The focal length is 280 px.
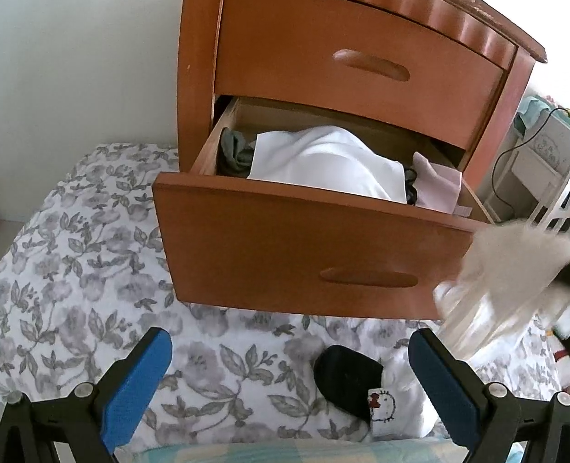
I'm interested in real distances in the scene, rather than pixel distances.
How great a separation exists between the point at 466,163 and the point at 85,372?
26.30 inches

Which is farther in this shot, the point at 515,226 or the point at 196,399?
the point at 196,399

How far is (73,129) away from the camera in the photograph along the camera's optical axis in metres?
0.711

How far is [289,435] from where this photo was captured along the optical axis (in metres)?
0.296

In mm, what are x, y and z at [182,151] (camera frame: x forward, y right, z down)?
(378, -147, -117)

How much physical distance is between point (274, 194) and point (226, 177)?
0.038m

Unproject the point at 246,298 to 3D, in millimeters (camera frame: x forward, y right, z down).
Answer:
(278, -39, 68)

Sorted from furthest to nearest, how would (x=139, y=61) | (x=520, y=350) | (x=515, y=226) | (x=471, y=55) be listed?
(x=139, y=61) → (x=520, y=350) → (x=471, y=55) → (x=515, y=226)

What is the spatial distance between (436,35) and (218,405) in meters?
0.560

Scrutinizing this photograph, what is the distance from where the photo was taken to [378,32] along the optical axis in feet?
0.880

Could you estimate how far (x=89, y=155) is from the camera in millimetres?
678

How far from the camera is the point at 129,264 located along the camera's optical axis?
1.464ft

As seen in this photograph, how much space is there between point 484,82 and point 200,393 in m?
0.590

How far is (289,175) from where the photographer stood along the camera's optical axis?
0.294 meters

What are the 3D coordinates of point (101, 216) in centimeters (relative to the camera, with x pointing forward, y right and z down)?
(51.5, -39.5, -3.9)

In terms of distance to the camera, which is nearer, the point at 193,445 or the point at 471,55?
the point at 193,445

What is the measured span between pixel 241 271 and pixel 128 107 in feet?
2.417

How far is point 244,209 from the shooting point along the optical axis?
201 mm

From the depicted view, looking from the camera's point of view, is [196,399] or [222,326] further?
[222,326]

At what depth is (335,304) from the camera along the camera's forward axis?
28.5cm

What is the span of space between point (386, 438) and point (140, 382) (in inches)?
14.18

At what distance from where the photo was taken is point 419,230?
0.214 meters

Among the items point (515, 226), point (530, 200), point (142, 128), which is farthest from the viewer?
point (530, 200)
